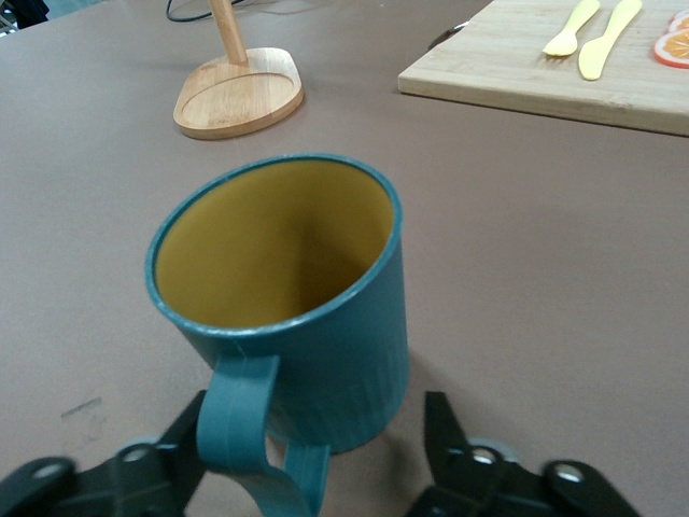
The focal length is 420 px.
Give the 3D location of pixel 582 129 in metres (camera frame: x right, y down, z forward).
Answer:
(0.178, -0.101, 0.314)

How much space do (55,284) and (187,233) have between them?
0.657ft

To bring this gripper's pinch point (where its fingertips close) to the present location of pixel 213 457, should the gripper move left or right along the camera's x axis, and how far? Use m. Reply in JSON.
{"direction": "left", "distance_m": 0.023}

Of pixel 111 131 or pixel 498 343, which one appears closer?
pixel 498 343

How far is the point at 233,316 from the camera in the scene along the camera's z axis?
171mm

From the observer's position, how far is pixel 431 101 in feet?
1.259

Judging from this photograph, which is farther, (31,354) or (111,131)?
(111,131)

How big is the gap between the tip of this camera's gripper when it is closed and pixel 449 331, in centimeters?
8.1

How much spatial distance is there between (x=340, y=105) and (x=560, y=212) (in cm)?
24.0

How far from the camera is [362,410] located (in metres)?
0.152

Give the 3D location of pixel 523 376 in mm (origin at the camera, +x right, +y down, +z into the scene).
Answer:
(79, 51, 186)

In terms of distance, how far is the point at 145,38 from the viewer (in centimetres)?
71.8

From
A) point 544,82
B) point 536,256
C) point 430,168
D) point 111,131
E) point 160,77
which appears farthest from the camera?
point 160,77

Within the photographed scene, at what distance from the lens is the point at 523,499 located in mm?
100

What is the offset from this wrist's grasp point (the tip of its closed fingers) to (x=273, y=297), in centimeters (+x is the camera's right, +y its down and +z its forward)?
(-2.4, -4.6, 2.7)

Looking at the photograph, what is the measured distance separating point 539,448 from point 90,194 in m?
0.386

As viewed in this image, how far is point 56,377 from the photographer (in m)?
0.227

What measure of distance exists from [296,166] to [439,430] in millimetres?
105

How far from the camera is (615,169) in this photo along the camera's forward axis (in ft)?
0.905

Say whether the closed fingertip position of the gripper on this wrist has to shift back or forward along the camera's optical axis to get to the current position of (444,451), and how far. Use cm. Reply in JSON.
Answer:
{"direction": "back", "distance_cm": 4.3}

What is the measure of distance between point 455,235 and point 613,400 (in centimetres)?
12.0

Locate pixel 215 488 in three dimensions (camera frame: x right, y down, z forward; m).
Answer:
(-0.055, 0.094, 0.173)

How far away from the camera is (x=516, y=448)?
0.166m

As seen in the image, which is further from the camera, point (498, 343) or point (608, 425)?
point (498, 343)

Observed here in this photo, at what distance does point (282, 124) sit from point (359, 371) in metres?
0.322

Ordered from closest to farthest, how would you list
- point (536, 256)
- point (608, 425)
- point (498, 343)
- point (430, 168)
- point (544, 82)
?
point (608, 425)
point (498, 343)
point (536, 256)
point (430, 168)
point (544, 82)

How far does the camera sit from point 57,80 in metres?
0.623
